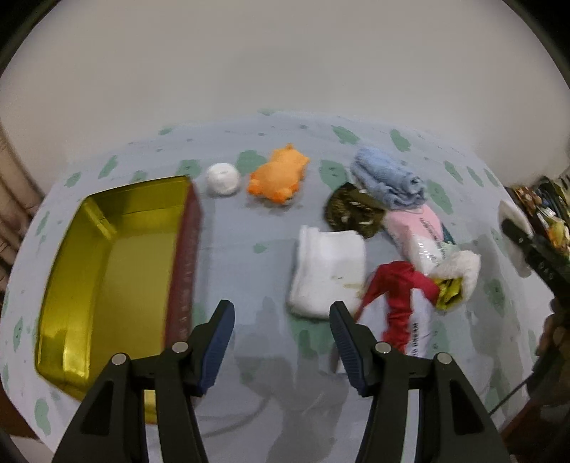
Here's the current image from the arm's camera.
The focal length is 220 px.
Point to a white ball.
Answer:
223,178
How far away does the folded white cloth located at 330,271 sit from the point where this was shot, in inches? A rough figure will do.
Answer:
7 inches
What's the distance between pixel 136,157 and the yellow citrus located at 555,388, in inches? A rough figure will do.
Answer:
I can't spot any yellow citrus.
